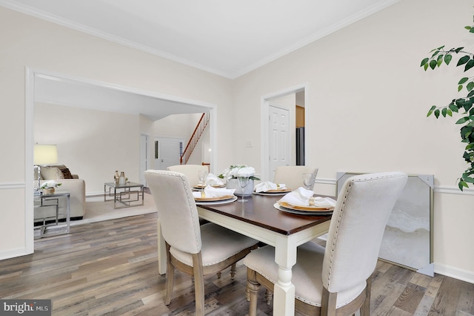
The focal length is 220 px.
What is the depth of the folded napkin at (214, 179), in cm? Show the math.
Edges: (206, 178), (224, 182)
True size ~ 18.6 cm
Apparent size = sqrt((224 - 206)**2 + (182 - 178)**2) = 18 px
Depth = focal length * true size / apparent size = 220 * 18.6 / 18 = 227.3 cm
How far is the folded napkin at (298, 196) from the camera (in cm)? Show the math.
Edges: (279, 199), (309, 205)
True size ~ 18.2 cm
Apparent size = sqrt((309 - 279)**2 + (205 - 199)**2) = 31 px
Depth = focal length * true size / apparent size = 220 * 18.2 / 31 = 129.2 cm
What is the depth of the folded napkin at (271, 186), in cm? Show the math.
Edges: (254, 188), (287, 187)
True size ~ 28.7 cm
Apparent size = sqrt((287 - 254)**2 + (188 - 187)**2) = 33 px
Depth = focal length * true size / apparent size = 220 * 28.7 / 33 = 191.3 cm
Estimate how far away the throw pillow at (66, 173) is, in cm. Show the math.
Edges: (63, 166), (69, 178)
True size ~ 28.6 cm
Apparent size = sqrt((69 - 63)**2 + (178 - 166)**2) = 13 px
Depth = focal length * true size / apparent size = 220 * 28.6 / 13 = 484.0 cm
